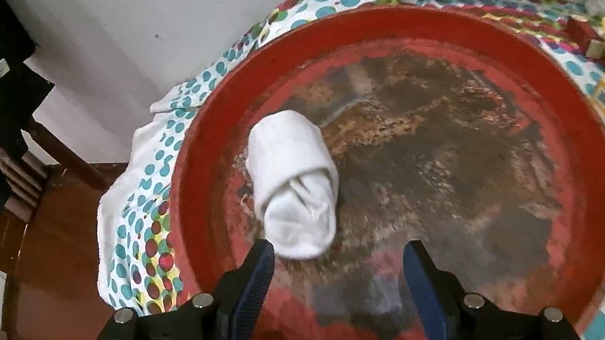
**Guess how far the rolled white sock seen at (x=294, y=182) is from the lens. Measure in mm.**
It's about 150 millimeters away.

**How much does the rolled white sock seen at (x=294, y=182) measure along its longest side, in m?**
Roughly 0.087 meters at its longest.

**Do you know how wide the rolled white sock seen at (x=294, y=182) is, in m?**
0.049 meters

